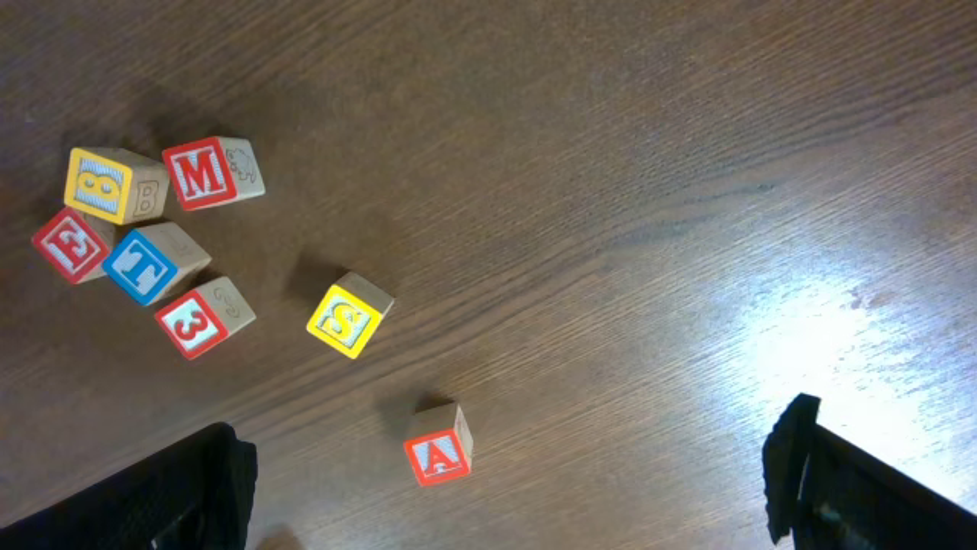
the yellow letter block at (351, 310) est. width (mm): 30
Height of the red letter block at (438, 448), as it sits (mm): 31
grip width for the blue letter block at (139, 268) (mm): 31
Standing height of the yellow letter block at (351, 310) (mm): 31
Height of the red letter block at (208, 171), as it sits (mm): 31
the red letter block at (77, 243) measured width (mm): 36
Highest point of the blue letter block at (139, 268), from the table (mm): 31
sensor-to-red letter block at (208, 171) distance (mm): 241
